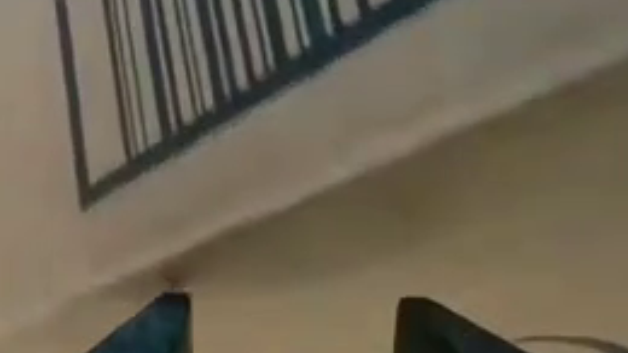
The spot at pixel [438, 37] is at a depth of 7.6 cm.
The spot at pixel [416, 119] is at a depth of 7.6 cm.
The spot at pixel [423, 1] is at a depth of 7.7 cm.
